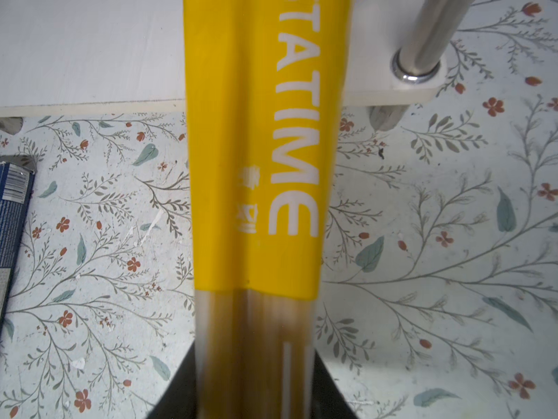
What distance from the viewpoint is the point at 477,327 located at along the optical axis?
19.8 centimetres

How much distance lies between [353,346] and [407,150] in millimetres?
169

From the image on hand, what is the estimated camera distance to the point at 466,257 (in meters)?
0.209

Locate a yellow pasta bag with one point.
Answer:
(257, 181)

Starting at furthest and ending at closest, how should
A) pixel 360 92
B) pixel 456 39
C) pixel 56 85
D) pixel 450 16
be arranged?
1. pixel 456 39
2. pixel 56 85
3. pixel 360 92
4. pixel 450 16

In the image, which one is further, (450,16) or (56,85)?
(56,85)

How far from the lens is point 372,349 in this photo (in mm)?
200

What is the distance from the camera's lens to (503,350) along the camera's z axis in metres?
0.194

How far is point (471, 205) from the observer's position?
217 mm

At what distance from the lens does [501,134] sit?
226 mm

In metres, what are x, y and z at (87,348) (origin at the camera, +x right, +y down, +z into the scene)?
(-0.190, 0.129, 0.214)

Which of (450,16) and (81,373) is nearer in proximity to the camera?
(450,16)

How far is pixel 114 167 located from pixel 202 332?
0.854 feet

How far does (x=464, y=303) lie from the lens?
20.2 cm

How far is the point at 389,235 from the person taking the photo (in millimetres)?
216

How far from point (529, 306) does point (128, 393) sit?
0.338 m

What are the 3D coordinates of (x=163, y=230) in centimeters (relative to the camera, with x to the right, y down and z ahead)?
(-12.1, 2.1, 23.2)

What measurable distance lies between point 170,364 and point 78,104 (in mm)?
240
